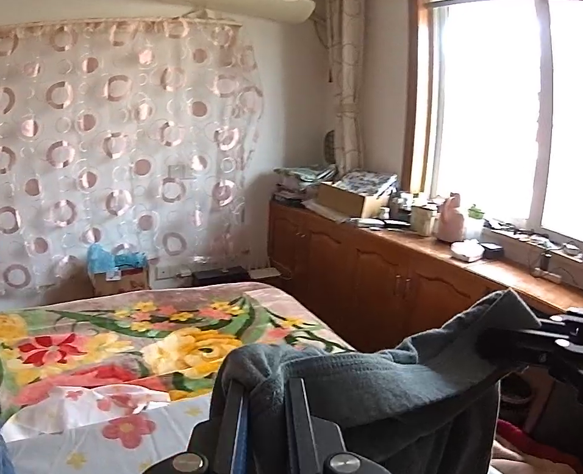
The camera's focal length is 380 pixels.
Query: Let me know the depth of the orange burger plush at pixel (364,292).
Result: I can't answer that: there isn't an orange burger plush in the photo.
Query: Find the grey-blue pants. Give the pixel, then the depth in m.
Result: (368,378), 0.13 meters
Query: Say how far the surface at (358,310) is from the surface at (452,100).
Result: ~1.29 meters
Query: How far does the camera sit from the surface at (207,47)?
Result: ~1.99 meters
